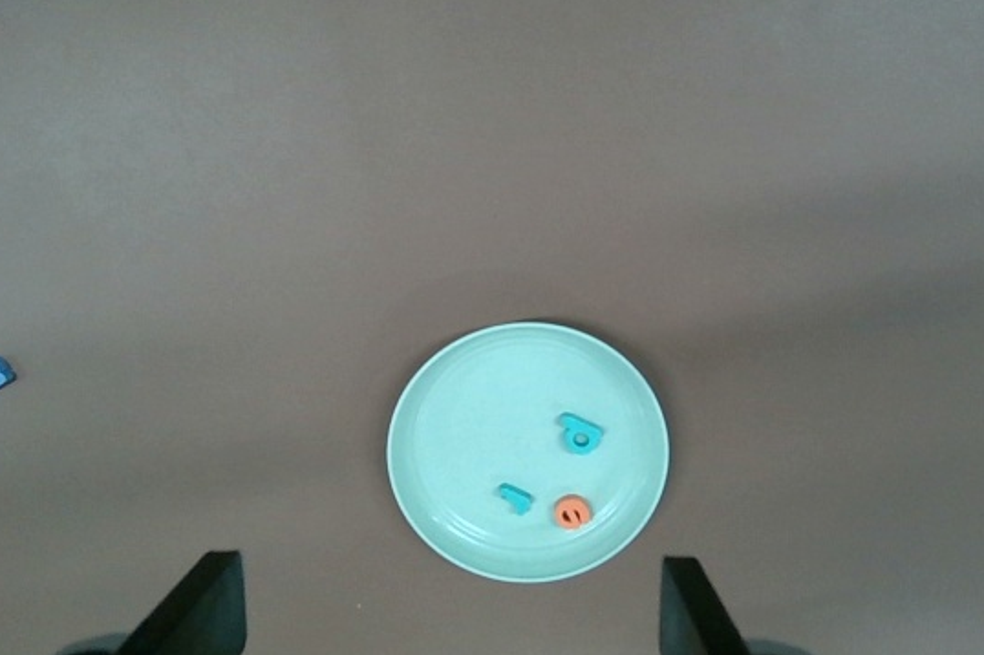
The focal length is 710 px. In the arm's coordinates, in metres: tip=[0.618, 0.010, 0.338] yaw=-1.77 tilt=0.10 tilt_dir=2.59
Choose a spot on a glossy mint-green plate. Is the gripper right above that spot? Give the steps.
Glossy mint-green plate: at (474, 421)
Where the gripper would land: (501, 298)
Error right in the image ~ -0.021 m
Error up in the image ~ -0.091 m
Image right, in the arm's axes = (cos(yaw), sin(yaw)) = (cos(-1.77), sin(-1.77)) = (-0.198, -0.980)
Image up, in the arm's axes = (-sin(yaw), cos(yaw)) = (0.980, -0.198)
Move = error right * image right + error up * image up = -0.021 * (-0.198, -0.980) + (-0.091) * (0.980, -0.198) = (-0.085, 0.039) m
Target = tip + move = (0.618, 0.010) + (-0.085, 0.039) = (0.533, 0.049) m
Length of the move = sqrt((-0.085)**2 + 0.039**2) = 0.094 m
Lined up (within 0.02 m)? 0.094 >= 0.02, so no
